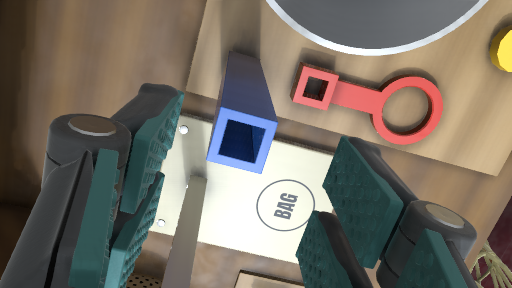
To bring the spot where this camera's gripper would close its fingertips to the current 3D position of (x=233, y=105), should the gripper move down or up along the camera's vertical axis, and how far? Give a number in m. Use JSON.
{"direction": "up", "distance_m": 0.035}

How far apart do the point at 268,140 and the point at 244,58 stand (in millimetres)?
151

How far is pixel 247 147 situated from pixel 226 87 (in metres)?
0.034

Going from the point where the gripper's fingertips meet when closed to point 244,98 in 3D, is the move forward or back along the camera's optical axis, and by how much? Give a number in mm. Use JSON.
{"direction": "forward", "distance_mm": 70}

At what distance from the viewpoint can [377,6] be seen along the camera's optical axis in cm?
23.9

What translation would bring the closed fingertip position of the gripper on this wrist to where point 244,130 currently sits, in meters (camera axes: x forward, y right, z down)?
(0.094, -0.003, -0.026)

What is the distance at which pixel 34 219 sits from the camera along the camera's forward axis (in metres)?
0.062

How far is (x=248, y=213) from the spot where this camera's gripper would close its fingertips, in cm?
25.8

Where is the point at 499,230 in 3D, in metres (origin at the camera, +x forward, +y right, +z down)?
(1.370, 0.821, 0.292)

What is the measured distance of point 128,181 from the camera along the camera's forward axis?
9.2 centimetres

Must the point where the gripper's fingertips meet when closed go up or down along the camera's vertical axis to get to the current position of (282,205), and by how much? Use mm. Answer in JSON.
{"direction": "down", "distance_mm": 39}

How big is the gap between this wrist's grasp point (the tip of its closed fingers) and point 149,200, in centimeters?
2.9

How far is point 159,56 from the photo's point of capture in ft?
1.105

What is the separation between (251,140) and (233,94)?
1.04 inches

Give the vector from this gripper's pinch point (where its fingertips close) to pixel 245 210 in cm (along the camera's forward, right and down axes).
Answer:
(25.3, -0.6, 4.4)

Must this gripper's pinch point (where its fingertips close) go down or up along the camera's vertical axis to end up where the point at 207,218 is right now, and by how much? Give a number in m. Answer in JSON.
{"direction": "down", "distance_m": 0.052}

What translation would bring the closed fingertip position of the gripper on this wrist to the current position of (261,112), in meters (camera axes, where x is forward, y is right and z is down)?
(0.055, 0.006, -0.032)

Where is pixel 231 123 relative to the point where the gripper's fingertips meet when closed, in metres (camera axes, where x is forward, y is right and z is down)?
(0.098, -0.010, -0.030)

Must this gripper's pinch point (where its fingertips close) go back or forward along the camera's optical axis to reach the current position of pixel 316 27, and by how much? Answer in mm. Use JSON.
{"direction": "forward", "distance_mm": 93}

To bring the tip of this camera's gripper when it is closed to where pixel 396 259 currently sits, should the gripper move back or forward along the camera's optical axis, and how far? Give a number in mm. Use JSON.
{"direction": "back", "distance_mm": 33}
